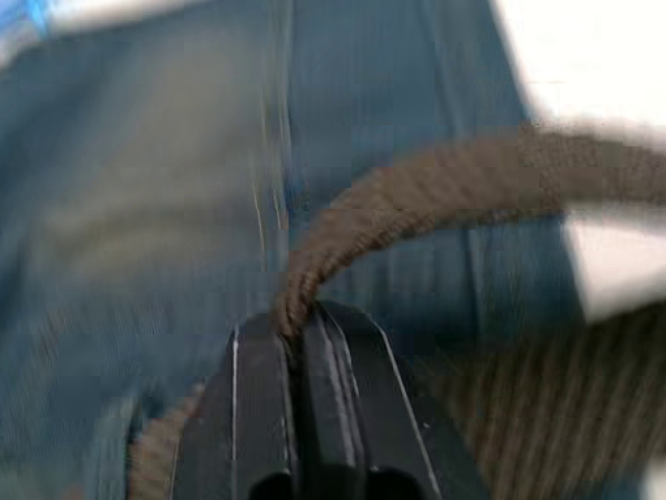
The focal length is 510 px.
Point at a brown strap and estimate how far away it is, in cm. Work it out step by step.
Location: (425, 196)
Edge pixels: (289, 265), (648, 147)
Apparent span = √((648 - 289)² + (265 - 147)²) = 378 px
True span ≈ 5.4 cm
Depth = focal length × true span / apparent span = 510 × 5.4 / 378 = 7.3 cm
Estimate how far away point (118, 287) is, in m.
0.186
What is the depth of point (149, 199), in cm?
21.0
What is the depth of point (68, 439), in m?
0.159
